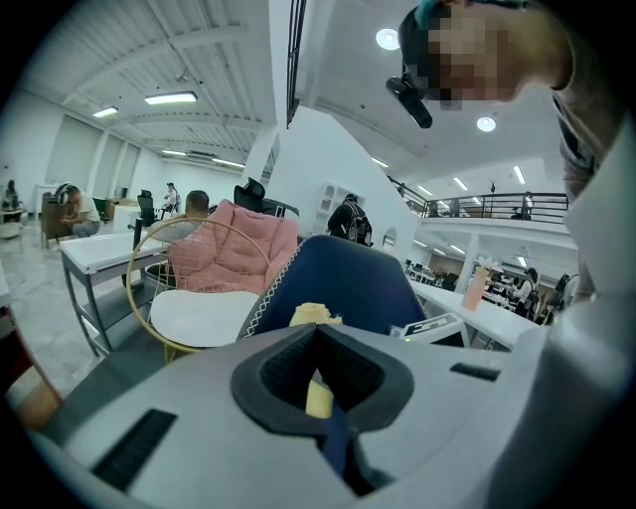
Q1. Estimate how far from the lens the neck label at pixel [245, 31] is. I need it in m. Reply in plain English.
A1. This image doesn't seem to have a neck label in it.

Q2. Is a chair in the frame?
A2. yes

